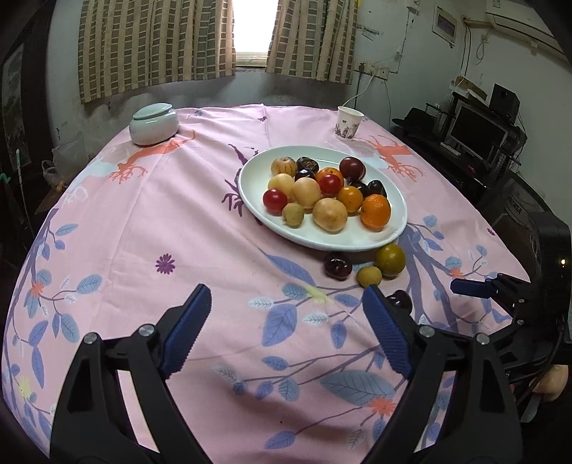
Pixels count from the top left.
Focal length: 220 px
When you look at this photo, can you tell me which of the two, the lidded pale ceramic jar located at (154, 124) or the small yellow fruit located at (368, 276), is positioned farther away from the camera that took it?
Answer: The lidded pale ceramic jar.
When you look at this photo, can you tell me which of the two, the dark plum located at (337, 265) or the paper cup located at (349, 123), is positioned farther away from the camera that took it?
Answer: The paper cup.
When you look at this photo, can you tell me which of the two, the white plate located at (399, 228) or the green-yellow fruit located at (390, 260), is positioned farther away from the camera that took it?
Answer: The white plate.
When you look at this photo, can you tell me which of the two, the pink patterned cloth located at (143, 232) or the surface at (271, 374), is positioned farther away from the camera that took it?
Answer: The pink patterned cloth located at (143, 232).
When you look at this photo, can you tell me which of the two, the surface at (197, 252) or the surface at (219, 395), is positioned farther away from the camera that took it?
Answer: The surface at (197, 252).
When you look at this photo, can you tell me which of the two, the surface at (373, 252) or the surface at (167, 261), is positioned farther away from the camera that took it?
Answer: The surface at (373, 252).
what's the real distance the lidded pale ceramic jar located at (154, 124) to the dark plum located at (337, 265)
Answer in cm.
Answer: 50.1cm.
